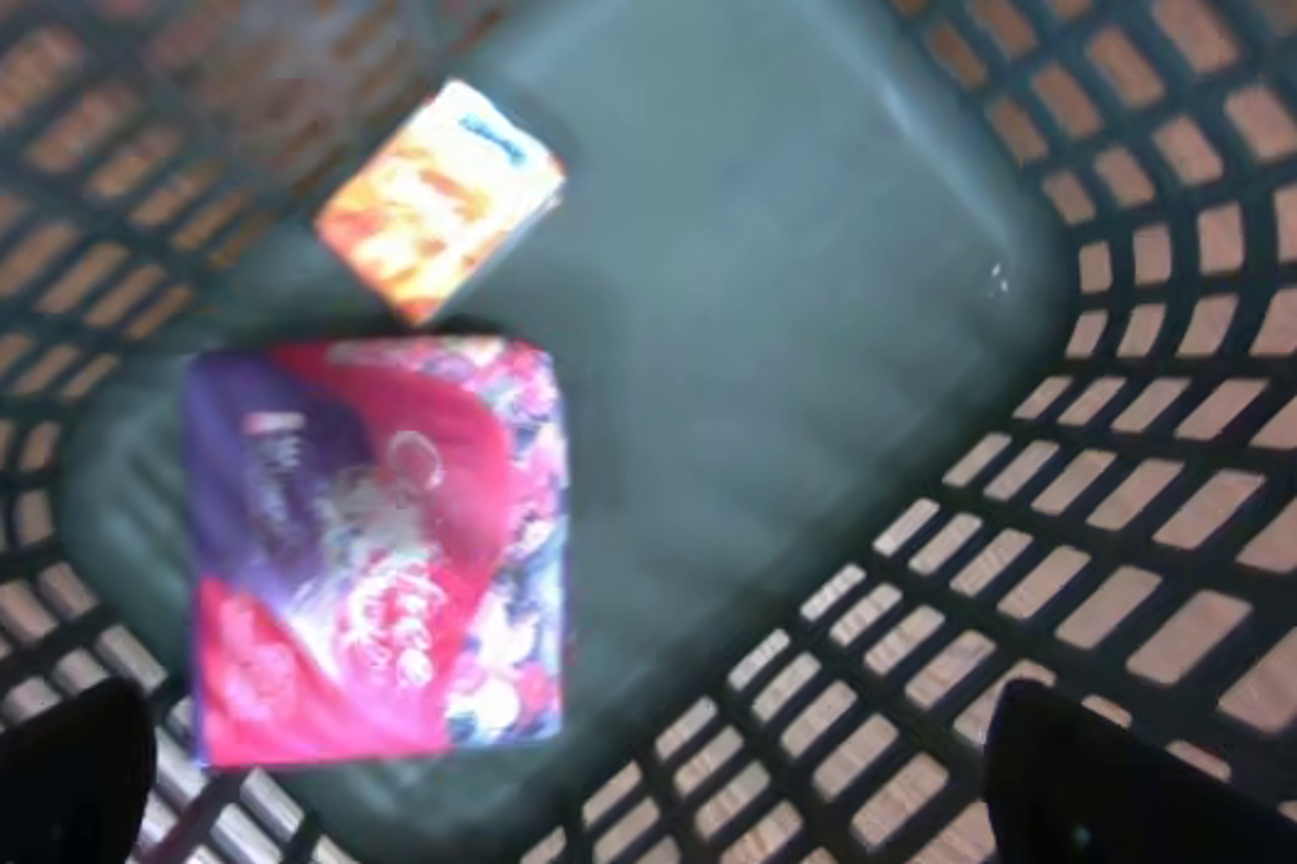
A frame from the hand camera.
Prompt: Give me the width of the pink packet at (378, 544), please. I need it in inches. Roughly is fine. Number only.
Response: 4

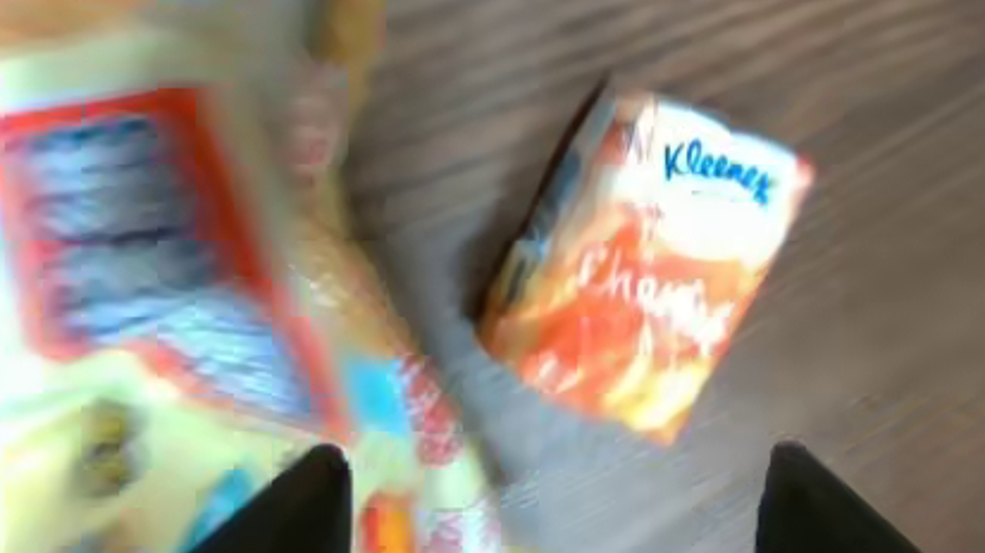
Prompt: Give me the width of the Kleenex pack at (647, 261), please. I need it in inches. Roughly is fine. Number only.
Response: 2

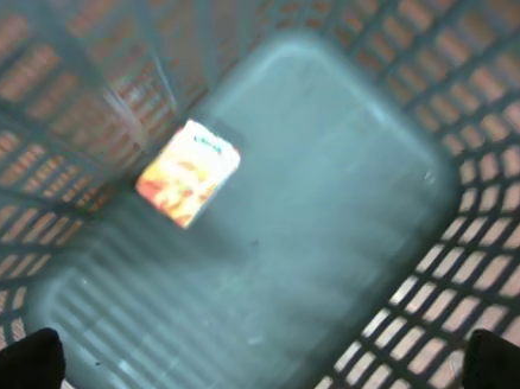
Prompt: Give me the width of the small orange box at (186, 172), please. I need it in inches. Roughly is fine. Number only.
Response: 3

